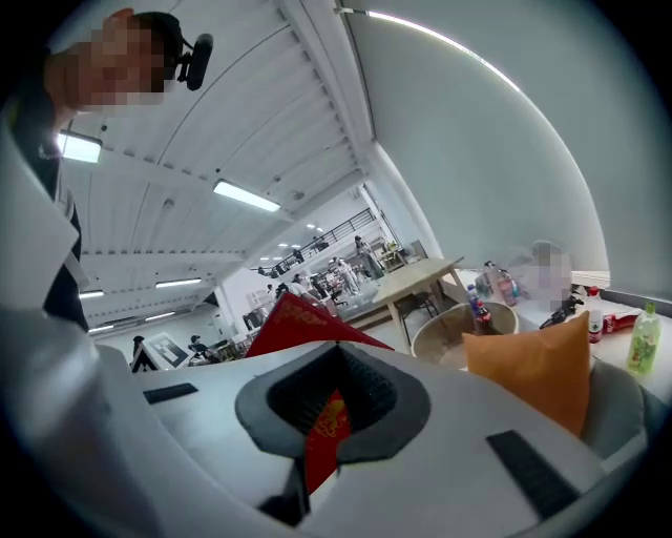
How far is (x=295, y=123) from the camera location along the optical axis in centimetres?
154.1

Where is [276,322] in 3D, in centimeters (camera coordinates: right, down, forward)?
(-7.0, 6.7, 17.2)

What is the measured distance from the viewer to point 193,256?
2.809 meters

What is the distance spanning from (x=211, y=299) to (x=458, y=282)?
20.503 feet

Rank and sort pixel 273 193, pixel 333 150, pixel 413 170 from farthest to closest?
pixel 273 193
pixel 333 150
pixel 413 170

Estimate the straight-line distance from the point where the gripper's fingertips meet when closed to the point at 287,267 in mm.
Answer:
5203

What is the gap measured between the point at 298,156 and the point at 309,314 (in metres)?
2.601

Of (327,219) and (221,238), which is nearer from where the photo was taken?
(221,238)

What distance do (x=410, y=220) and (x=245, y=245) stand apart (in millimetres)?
3891

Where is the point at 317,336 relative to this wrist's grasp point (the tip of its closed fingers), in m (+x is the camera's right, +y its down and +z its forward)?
(-0.015, 0.029, 0.063)

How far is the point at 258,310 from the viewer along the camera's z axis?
15.335 feet

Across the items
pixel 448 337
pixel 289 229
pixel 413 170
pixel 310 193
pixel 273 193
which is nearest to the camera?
pixel 448 337

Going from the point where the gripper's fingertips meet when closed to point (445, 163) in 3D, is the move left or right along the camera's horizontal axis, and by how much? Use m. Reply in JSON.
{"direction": "right", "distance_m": 0.826}

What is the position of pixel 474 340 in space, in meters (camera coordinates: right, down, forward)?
(0.426, 0.240, 0.379)

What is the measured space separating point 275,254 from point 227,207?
110.52 inches

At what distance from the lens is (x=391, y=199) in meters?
2.489

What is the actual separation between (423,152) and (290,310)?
162.0 centimetres

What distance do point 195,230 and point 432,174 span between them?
3.591 metres

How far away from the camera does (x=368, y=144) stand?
6.622 feet

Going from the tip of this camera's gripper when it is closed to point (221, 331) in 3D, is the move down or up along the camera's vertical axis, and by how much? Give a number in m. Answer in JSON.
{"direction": "down", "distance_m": 2.169}

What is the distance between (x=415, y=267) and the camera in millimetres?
1749

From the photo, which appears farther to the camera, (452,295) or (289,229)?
(289,229)

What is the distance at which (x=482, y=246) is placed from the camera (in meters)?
1.043

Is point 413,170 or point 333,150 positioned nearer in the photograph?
point 413,170

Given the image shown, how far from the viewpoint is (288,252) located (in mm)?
4972

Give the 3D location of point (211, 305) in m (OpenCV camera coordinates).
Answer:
(-4.259, 1.391, 4.491)

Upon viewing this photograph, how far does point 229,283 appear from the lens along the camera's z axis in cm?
443.0
